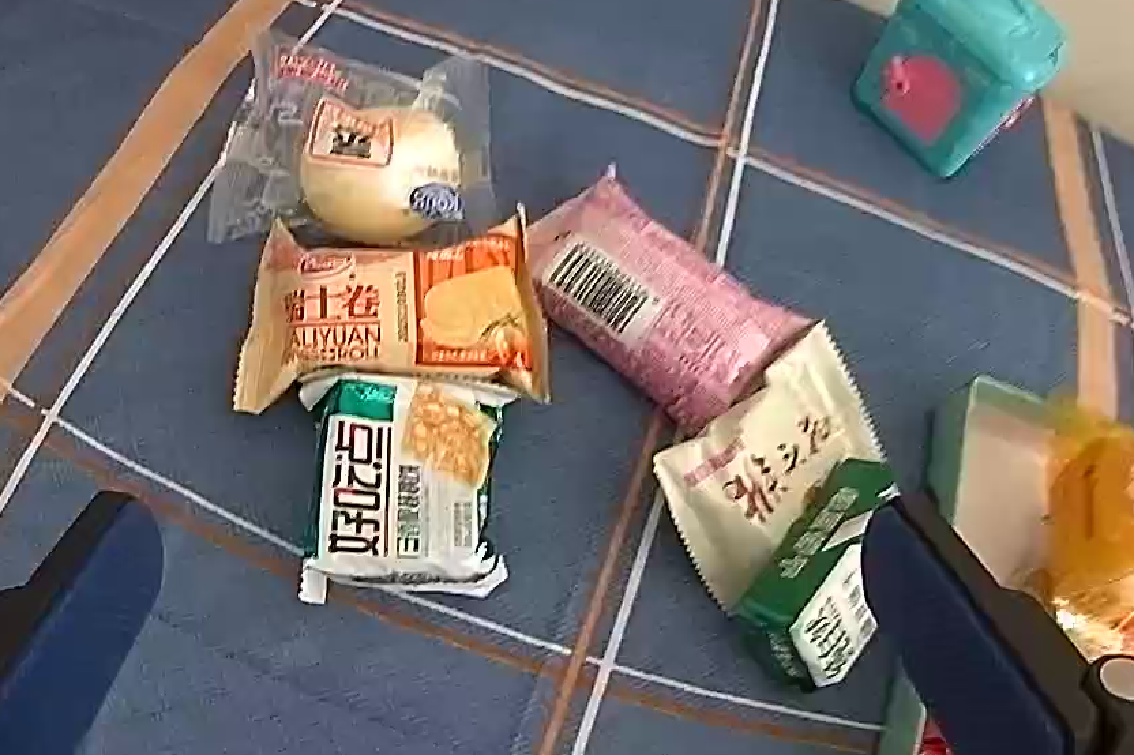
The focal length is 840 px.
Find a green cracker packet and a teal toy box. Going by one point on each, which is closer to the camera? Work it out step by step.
Green cracker packet: pixel (408, 447), depth ~ 24.5 cm
Teal toy box: pixel (968, 48), depth ~ 32.9 cm
Comparison: 24.5 < 32.9
Answer: green cracker packet
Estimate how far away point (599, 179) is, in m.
0.311
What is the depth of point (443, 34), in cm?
37.5
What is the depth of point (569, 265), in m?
0.288
